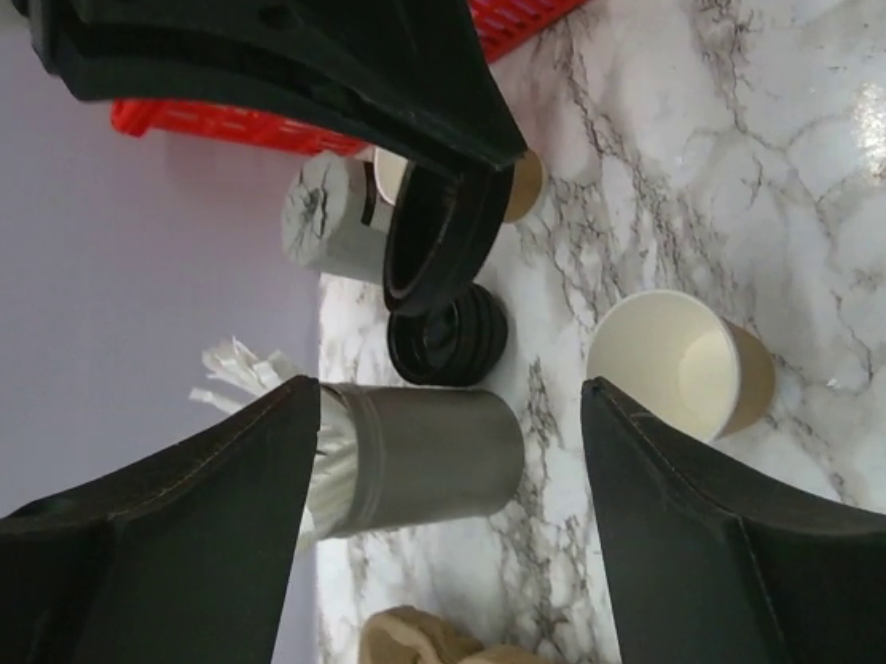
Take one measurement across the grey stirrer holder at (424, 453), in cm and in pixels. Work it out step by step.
Physical size ≈ 9.7 cm
Opposite edges: (422, 388), (429, 522)
Size in the image = √((429 - 422)² + (522 - 388)²) = 134 px
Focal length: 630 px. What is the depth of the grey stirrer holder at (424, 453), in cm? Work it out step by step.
Depth = focal length · physical size / size in the image = 630 · 9.7 / 134 = 45.6 cm
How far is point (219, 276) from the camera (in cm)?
67.5
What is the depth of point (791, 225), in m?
0.37
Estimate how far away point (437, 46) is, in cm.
18.4
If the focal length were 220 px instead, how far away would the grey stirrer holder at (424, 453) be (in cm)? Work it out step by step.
Depth = focal length · physical size / size in the image = 220 · 9.7 / 134 = 15.9 cm
